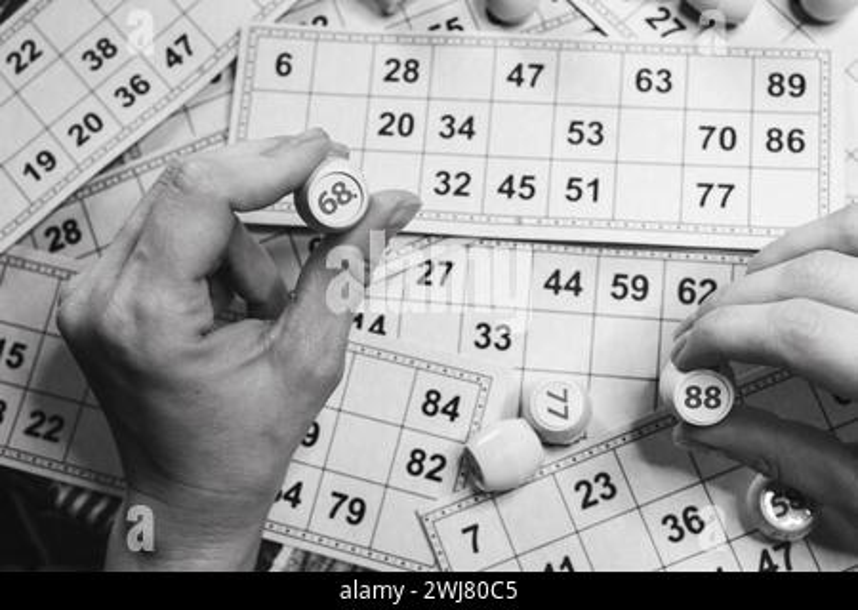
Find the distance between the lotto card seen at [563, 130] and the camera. 496 mm
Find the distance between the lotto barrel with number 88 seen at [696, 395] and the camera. 457 mm
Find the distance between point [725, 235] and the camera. 485 mm
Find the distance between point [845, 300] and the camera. 430 mm
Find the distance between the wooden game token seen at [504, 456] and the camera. 471 mm
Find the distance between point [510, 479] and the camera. 474 mm
